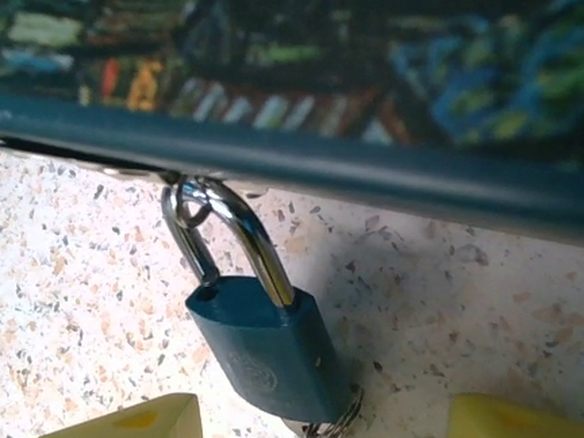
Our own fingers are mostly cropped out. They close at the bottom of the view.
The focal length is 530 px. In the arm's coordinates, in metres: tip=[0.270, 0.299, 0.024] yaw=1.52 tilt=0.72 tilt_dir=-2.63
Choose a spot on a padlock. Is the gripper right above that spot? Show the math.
Padlock: at (266, 346)
Spot straight below the gripper: (325, 418)
Gap right in the picture ≈ -0.004 m
Gap up in the picture ≈ 0.014 m
Picture right, in the arm's axes = (cos(yaw), sin(yaw)) = (cos(1.52), sin(1.52)) = (0.051, 0.999)
Picture up, in the arm's axes = (-sin(yaw), cos(yaw)) = (-0.999, 0.051)
Move = gap right × picture right + gap up × picture up = -0.004 × (0.051, 0.999) + 0.014 × (-0.999, 0.051) = (-0.014, -0.003) m
Goal = tip + move = (0.270, 0.299) + (-0.014, -0.003) = (0.256, 0.296) m
Distance to move = √((-0.014)² + (-0.003)²) = 0.014 m
Lined up (within 0.02 m)? 0.014 < 0.02, so yes
